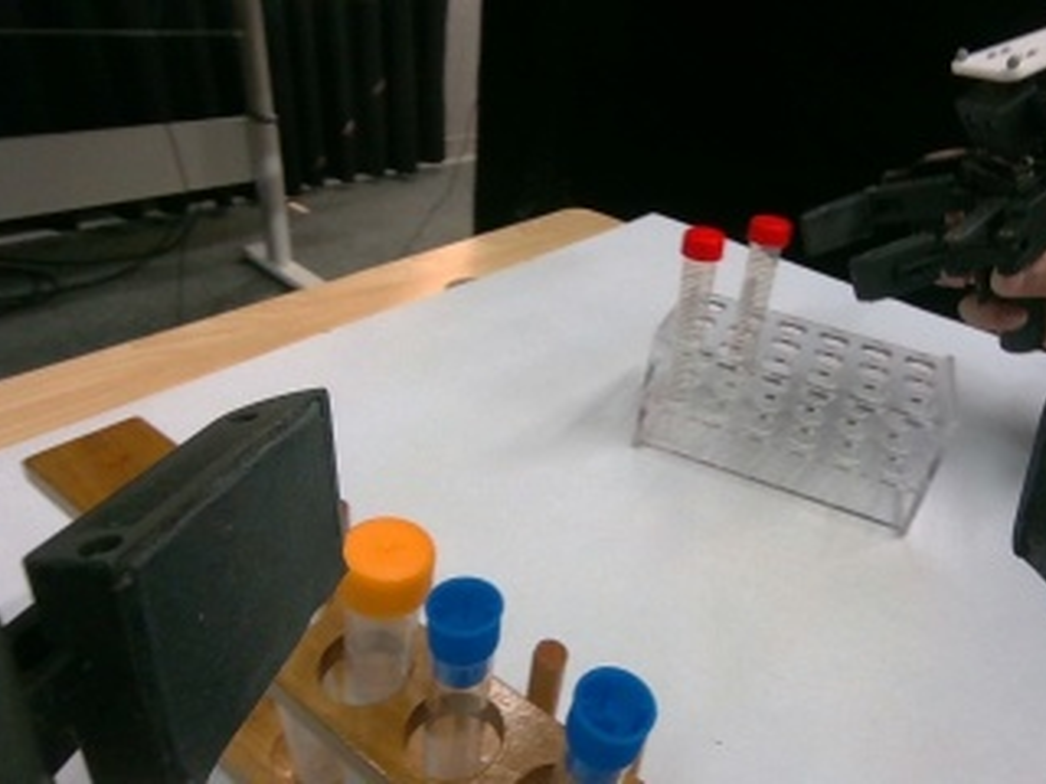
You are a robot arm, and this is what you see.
Q: If a scanner read this picture from top to bottom, which of the orange-capped tube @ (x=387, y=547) or the red cap @ (x=704, y=240) would get scanned first?
A: the red cap
Q: If both were the same real size, which would look smaller in the photo: the orange-capped tube or the red cap @ (x=704, y=240)?
A: the red cap
Q: Would moving the red cap @ (x=704, y=240) a bit to the right, as the camera sees it, bring it sideways closer to the orange-capped tube?
A: no
Q: If the red cap @ (x=704, y=240) is dragged toward the orange-capped tube, which side of the red cap @ (x=704, y=240) trails, left or right?
A: right
Q: Which would a lidar pulse from the camera bounce back from later: the red cap @ (x=704, y=240) or the orange-capped tube?
A: the red cap
